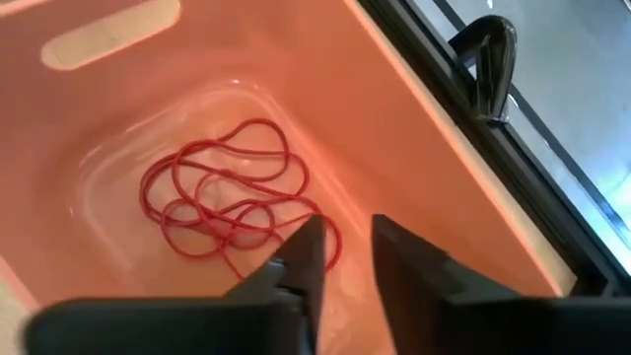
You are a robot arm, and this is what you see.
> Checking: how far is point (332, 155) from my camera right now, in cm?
18.2 cm
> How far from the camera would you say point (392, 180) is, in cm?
15.8 cm
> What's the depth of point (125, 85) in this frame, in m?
0.131 m
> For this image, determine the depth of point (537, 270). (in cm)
12.4 cm
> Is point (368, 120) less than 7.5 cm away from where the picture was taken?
No
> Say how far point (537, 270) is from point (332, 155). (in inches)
4.2 in
